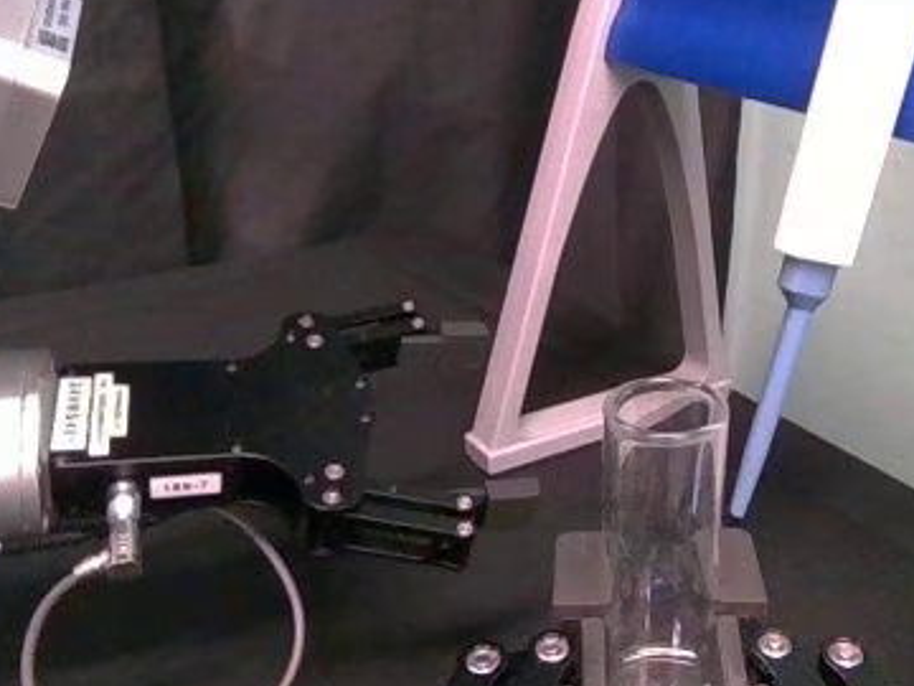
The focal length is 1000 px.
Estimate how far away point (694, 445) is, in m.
0.139
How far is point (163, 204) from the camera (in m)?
0.701
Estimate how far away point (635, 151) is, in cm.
93.2
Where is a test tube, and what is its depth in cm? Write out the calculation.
Position in the image: (643, 631)
Edge pixels: (613, 572), (717, 572)
Apparent size = 717 − 613 = 104 px
Actual size ≈ 1.5 cm
Distance = focal length × actual size / apparent size = 1000 × 1.5 / 104 = 14.4 cm
